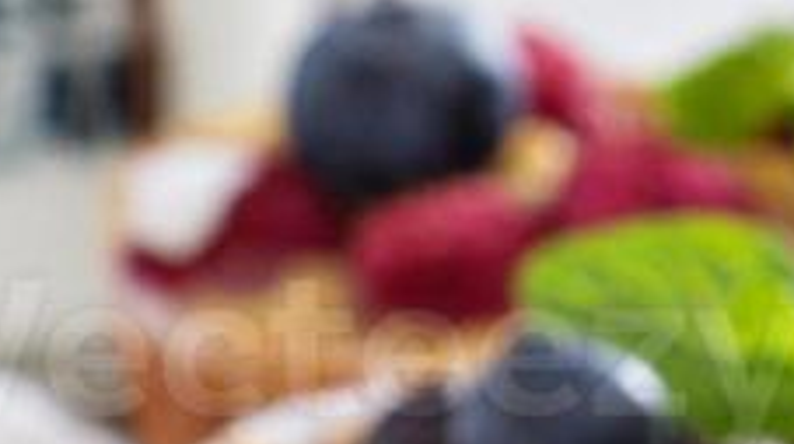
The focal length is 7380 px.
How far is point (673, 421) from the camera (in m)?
0.62
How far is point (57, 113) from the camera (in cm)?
84.0
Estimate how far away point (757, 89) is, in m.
0.76
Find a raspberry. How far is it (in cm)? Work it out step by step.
Location: (257, 232)
Endpoints: (141, 281), (327, 201)
Apparent span = sqrt((327 - 141)^2 + (281 - 201)^2) = 202 px
True span ≈ 2.1 cm
Distance from the camera = focal length * true span / apparent span = 7380 * 2.1 / 202 = 76.7 cm
